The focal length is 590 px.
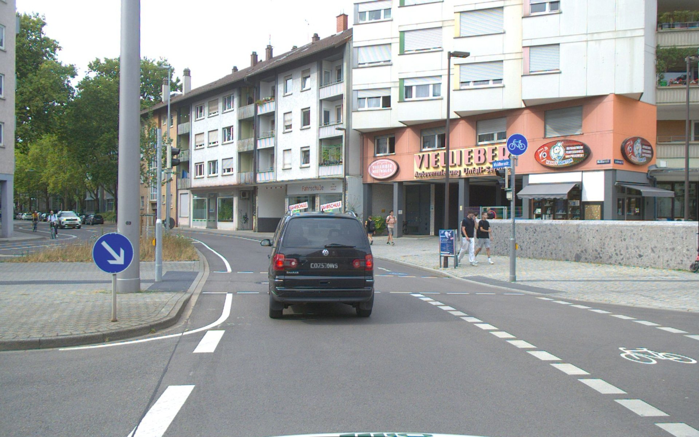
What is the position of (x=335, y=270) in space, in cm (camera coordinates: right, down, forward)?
(-30, 81, 894)

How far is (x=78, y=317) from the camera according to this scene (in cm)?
935

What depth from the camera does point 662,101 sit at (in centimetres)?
3022

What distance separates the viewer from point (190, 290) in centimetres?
1364

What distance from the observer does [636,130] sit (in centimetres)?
2890

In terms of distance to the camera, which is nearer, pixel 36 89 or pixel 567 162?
pixel 567 162

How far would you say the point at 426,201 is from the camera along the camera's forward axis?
45642 millimetres

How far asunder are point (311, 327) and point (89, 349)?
315 cm

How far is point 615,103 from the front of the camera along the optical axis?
90.6 ft

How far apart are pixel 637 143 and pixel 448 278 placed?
1594 centimetres

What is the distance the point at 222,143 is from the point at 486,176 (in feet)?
99.1

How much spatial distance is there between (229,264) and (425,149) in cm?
1957

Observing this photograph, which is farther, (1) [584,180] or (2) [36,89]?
(2) [36,89]

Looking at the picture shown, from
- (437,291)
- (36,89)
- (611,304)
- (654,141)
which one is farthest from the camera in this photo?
(36,89)

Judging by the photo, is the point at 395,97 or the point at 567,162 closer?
the point at 567,162

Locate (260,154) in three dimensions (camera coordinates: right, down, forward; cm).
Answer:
(-811, -495, 5062)

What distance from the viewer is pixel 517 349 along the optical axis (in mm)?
7537

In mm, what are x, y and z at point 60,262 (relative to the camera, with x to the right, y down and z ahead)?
(-9390, 1452, 18701)

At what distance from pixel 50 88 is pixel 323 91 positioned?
4597cm

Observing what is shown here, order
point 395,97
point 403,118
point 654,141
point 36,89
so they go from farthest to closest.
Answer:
1. point 36,89
2. point 395,97
3. point 403,118
4. point 654,141

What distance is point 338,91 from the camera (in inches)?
1637

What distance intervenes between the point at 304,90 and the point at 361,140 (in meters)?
6.96

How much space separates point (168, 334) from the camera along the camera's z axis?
8.56m
